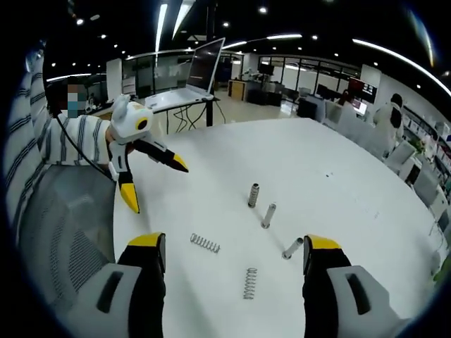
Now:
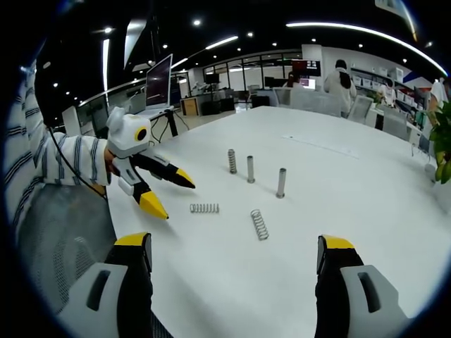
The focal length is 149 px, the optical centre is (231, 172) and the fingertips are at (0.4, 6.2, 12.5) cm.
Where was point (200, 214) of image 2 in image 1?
[198, 246]
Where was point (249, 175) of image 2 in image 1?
[266, 218]
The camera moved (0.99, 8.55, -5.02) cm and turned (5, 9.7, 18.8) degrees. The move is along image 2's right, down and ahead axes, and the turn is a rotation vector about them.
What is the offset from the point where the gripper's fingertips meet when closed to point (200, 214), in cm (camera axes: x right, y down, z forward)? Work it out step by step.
Match in image 1: (198, 246)
Lens distortion: too large to triangulate
Depth by eye ≈ 25.3 cm
Right of the camera ≈ -5.5 cm
Down from the camera ≈ 7.5 cm
Offset = (right, down, depth) − fingertips = (-5.5, 7.5, 25.3) − (0.4, 6.2, 12.5) = (-5.9, 1.3, 12.8) cm
Would the fingertips close on that exact spot? no
